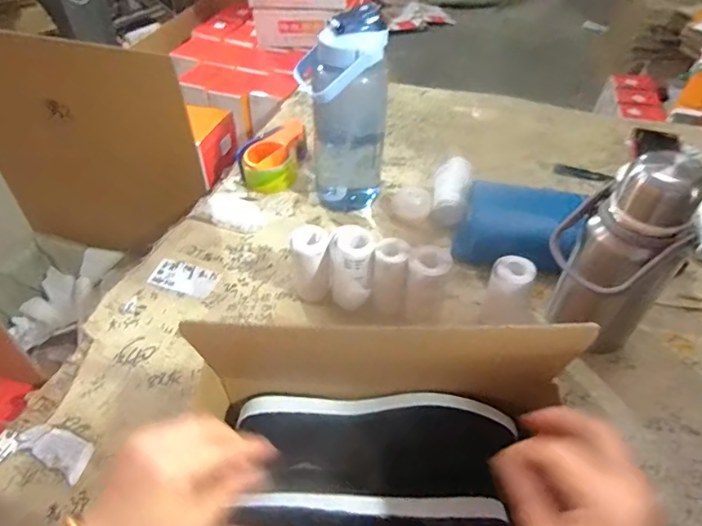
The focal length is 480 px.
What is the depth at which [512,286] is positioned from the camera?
570 mm

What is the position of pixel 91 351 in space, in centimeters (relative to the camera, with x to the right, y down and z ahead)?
(-33.6, 11.5, 60.0)

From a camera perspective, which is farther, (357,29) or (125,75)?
(125,75)

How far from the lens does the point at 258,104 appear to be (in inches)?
50.88

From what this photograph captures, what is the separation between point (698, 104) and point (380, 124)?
46.33 inches

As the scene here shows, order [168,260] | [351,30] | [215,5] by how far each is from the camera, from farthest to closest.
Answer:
[215,5], [168,260], [351,30]

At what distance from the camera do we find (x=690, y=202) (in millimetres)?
474

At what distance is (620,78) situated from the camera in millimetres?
2222

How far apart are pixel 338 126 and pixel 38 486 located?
59.6 cm

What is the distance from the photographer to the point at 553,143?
39.04 inches

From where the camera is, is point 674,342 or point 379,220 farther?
point 379,220

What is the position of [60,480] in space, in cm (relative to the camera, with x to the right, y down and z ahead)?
(-31.2, 23.4, 49.5)

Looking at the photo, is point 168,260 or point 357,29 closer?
point 357,29

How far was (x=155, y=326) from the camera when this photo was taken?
63.5 cm

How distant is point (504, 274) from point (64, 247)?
0.991 metres

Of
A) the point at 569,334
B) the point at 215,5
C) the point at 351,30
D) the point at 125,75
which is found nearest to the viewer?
the point at 569,334

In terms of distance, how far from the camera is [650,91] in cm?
220.3

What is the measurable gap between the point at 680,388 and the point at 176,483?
57.1 centimetres

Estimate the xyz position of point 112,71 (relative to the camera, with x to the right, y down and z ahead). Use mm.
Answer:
(-768, -617, 1494)

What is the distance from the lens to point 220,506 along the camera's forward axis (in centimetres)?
31.7

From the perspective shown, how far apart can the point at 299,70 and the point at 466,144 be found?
416 millimetres

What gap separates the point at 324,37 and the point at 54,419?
1.916 ft

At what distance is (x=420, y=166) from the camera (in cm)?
91.2
